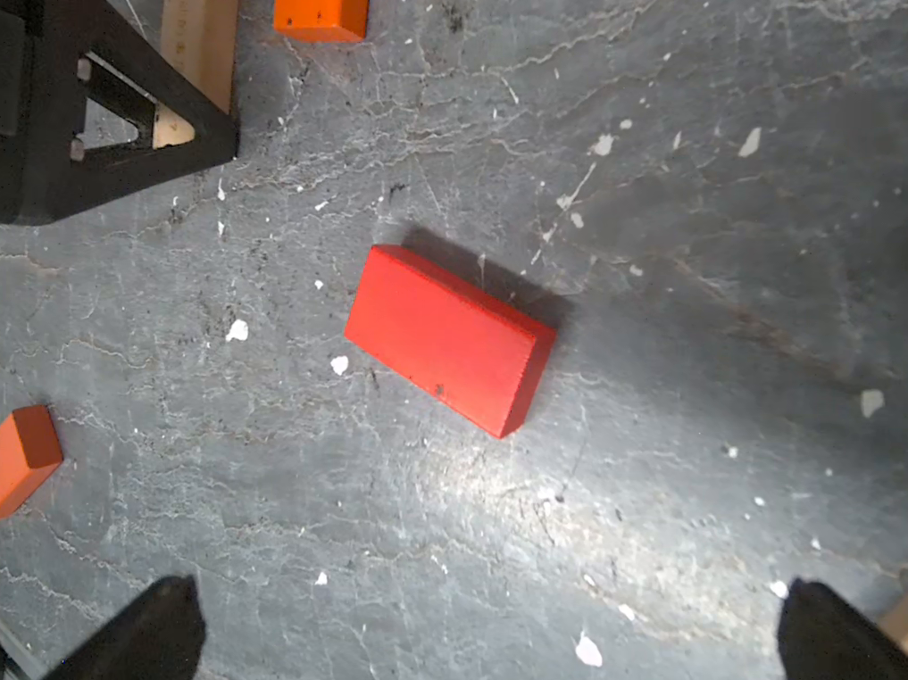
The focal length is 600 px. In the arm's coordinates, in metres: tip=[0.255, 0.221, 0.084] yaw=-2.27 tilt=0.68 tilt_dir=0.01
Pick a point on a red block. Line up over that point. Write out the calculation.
Red block: pixel (449, 336)
Where the gripper would land: (633, 476)
Offset right in the image ≈ -0.048 m
Offset up in the image ≈ 0.034 m
Image right, in the arm's axes = (cos(yaw), sin(yaw)) = (cos(-2.27), sin(-2.27)) = (-0.644, -0.765)
Image up, in the arm's axes = (-sin(yaw), cos(yaw)) = (0.765, -0.644)
Move = offset right × image right + offset up × image up = -0.048 × (-0.644, -0.765) + 0.034 × (0.765, -0.644) = (0.057, 0.015) m
Goal = tip + move = (0.255, 0.221) + (0.057, 0.015) = (0.312, 0.236) m
Length of the move = √(0.057² + 0.015²) = 0.059 m
Lined up already (within 0.02 m)? 0.059 ≥ 0.02, so no
